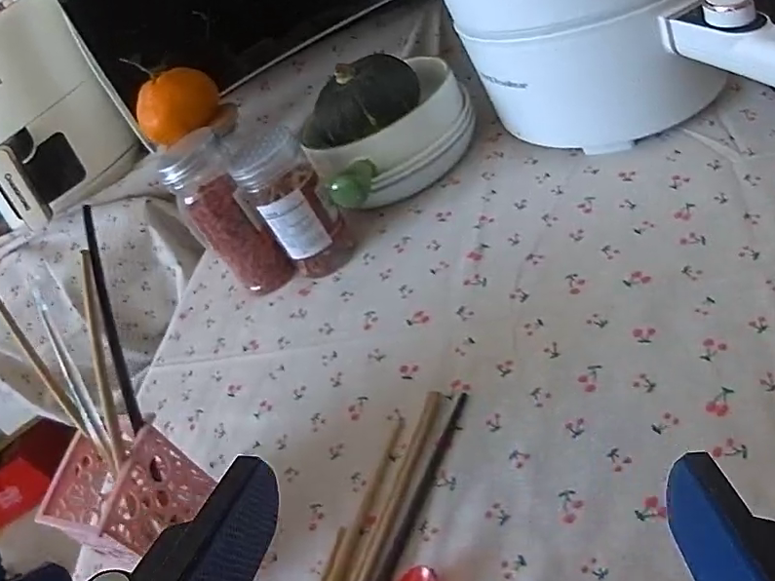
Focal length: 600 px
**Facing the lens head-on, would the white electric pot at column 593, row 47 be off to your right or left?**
left

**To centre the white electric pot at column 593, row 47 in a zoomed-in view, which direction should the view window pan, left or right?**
right

